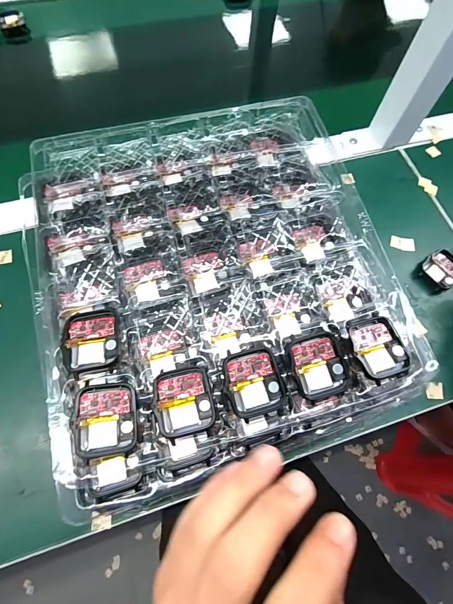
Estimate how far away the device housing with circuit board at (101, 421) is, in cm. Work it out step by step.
Edges: (104, 385), (104, 457)
True span ≈ 4.6 cm
Span in the image = 457 − 385 = 72 px
Focal length ≈ 320 px
Distance = focal length × true span ÷ span in the image = 320 × 4.6 ÷ 72 = 20.4 cm
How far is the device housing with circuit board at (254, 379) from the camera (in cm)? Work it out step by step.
Edges: (243, 352), (265, 415)
True span ≈ 4.5 cm
Span in the image = √((265 − 243)² + (415 − 352)²) = 67 px
Distance = focal length × true span ÷ span in the image = 320 × 4.5 ÷ 67 = 21.5 cm
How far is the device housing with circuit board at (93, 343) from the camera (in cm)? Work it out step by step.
Edges: (89, 312), (89, 372)
True span ≈ 4.2 cm
Span in the image = 372 − 312 = 60 px
Distance = focal length × true span ÷ span in the image = 320 × 4.2 ÷ 60 = 22.4 cm
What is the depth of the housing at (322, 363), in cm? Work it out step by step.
Edges: (305, 338), (328, 398)
True span ≈ 4.5 cm
Span in the image = √((328 − 305)² + (398 − 338)²) = 64 px
Distance = focal length × true span ÷ span in the image = 320 × 4.5 ÷ 64 = 22.5 cm
